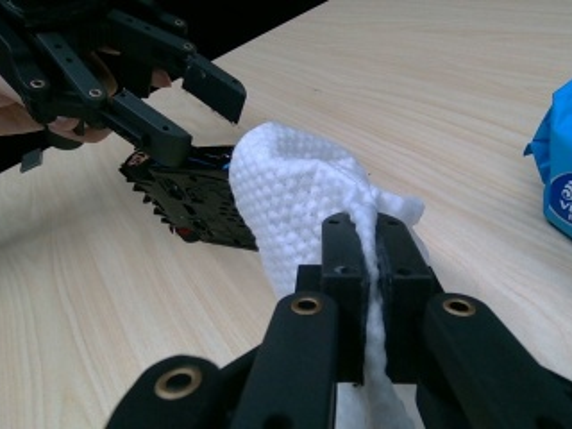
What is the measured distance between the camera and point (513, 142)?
235mm

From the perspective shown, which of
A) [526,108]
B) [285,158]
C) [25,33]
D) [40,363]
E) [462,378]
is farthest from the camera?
[526,108]

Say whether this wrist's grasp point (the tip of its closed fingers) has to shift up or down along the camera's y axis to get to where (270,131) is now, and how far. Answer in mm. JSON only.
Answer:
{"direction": "up", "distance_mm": 39}

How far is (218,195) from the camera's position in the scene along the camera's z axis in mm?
212

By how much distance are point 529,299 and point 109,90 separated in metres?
0.258

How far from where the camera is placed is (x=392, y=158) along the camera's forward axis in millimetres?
263

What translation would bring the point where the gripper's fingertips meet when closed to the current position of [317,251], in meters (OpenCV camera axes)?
(-0.009, 0.005, 0.012)

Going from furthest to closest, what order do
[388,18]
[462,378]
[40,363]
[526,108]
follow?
[388,18] → [526,108] → [40,363] → [462,378]

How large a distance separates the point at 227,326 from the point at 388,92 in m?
0.240

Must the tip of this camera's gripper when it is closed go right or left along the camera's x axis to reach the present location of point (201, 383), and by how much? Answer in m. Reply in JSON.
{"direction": "left", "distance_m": 0.031}

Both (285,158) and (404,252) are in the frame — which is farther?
(285,158)

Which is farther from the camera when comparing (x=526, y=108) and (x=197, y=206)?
(x=526, y=108)

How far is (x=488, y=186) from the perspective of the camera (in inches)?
8.47

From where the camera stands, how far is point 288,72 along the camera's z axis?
432mm

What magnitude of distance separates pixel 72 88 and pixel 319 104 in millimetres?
210

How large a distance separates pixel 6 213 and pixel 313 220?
378 millimetres

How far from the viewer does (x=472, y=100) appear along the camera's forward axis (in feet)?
0.925

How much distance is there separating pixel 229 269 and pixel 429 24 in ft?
1.168

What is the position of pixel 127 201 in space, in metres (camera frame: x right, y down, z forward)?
(-0.129, -0.011, 0.333)

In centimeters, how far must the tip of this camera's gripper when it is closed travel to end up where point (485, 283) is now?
10.0

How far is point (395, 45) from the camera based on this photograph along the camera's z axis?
1.305ft

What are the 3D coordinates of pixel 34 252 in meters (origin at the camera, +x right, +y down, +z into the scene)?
(-0.194, 0.030, 0.320)

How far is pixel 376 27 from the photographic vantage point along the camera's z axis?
453mm

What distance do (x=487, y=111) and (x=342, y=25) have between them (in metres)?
0.294

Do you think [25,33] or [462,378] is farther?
[25,33]

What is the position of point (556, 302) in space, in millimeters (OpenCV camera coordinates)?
(116, 38, 155)

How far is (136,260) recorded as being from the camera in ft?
0.891
